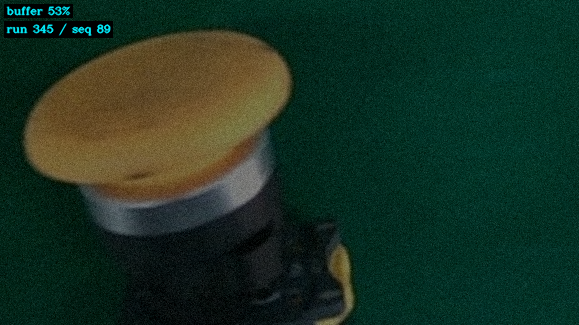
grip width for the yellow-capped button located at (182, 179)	3.9 centimetres
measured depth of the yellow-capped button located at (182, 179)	12.3 centimetres
